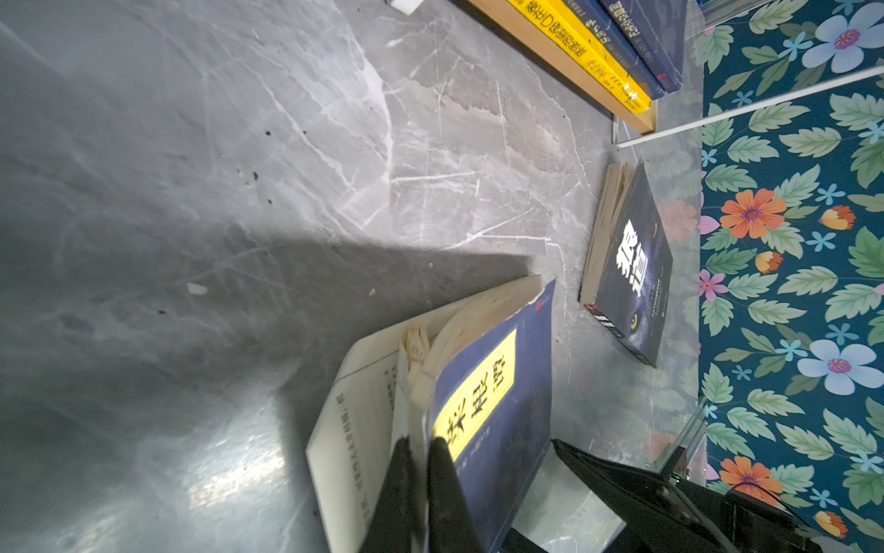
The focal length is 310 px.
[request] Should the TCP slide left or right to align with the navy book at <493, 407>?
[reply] right
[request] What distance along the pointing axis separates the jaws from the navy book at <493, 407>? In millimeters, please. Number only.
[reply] 39
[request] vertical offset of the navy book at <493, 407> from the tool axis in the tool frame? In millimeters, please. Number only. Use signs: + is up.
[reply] -25
